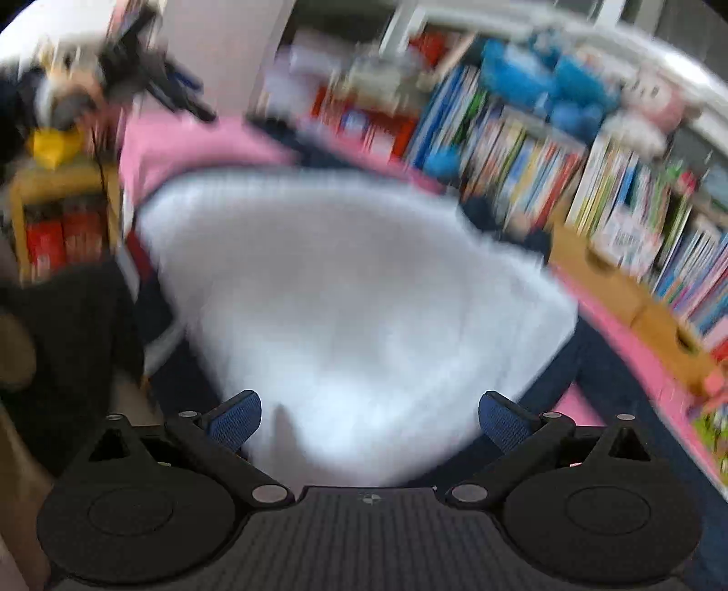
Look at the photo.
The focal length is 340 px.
[request] Is the surface at column 561, row 187 or is the surface at column 371, row 328 the farther one from the camera? Reply in plain English.
[reply] Between the surface at column 561, row 187 and the surface at column 371, row 328, the more distant from the lens is the surface at column 561, row 187.
[request] Is the surface at column 582, row 454 or is the white garment at column 359, row 296 the farther one from the camera? Reply in plain English.
[reply] Between the surface at column 582, row 454 and the white garment at column 359, row 296, the more distant from the lens is the white garment at column 359, row 296.
[request] Is the surface at column 639, row 279 or is the surface at column 580, row 375 the farther one from the camera? Reply in plain English.
[reply] Between the surface at column 639, row 279 and the surface at column 580, row 375, the more distant from the lens is the surface at column 639, row 279.
[request] Is the surface at column 378, row 57 or is the surface at column 398, row 408 the farther one from the camera? Reply in plain English.
[reply] Between the surface at column 378, row 57 and the surface at column 398, row 408, the more distant from the lens is the surface at column 378, row 57.
[request] How long would a straight line from the white garment at column 359, row 296 to the surface at column 639, row 279 be? Reply in plain English.
[reply] The surface at column 639, row 279 lies at a distance from the white garment at column 359, row 296 of about 0.548 m.
[request] Give an estimate of the distance between the surface at column 582, row 454 and the surface at column 398, row 408. Reply in plain English.
[reply] The vector from the surface at column 582, row 454 to the surface at column 398, row 408 has a length of 0.128 m.
